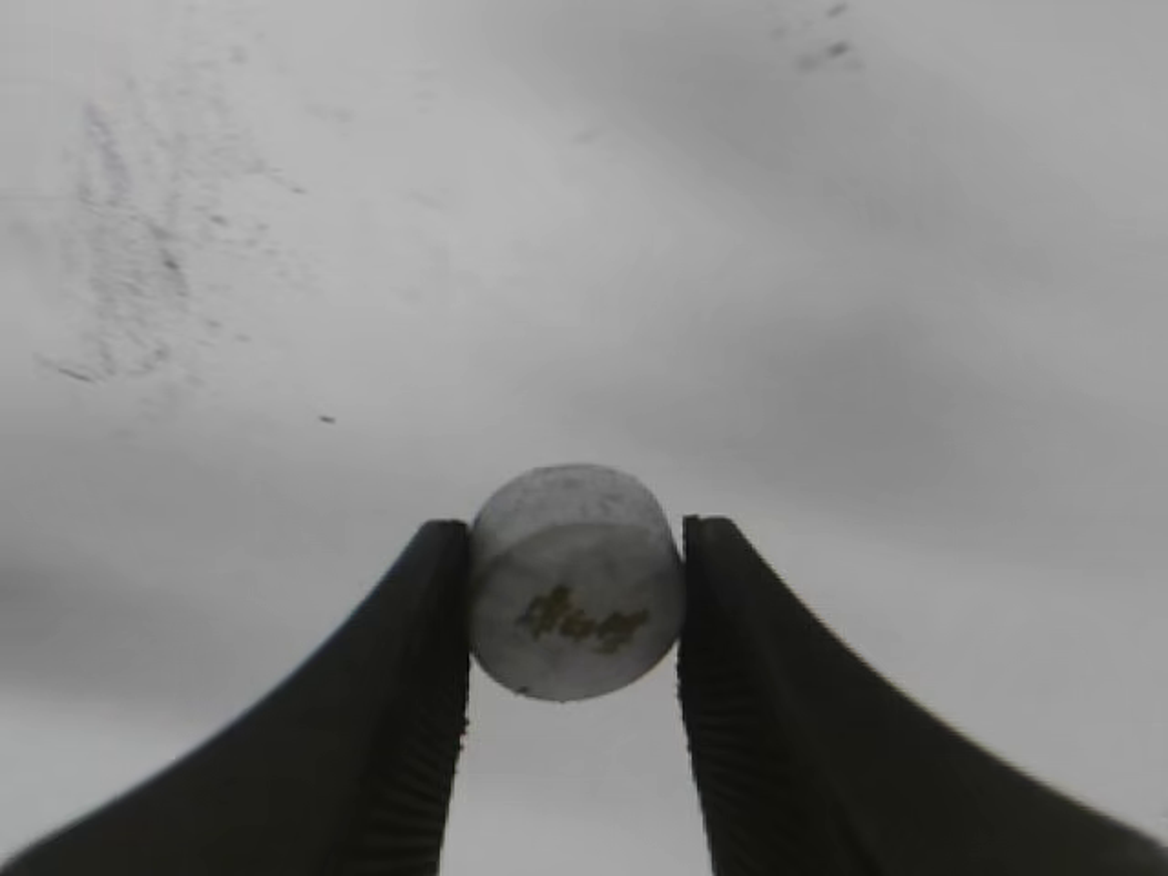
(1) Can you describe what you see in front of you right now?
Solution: Two dark, ridged gripper fingers reach up from the bottom of the view, with a rounded, pale object between them. The object has brownish-yellow marks on it. Behind it is a plain, light grey surface with soft shadows and some dark specks and scuffs, mostly on the left.
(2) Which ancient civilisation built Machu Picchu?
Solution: The Inca
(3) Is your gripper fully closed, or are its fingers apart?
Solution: Apart, around an object
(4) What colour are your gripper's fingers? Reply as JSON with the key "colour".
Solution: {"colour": "black"}
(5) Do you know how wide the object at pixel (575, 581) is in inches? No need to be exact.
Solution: 1 in
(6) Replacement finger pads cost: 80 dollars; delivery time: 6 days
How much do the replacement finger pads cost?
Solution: 80 dollars
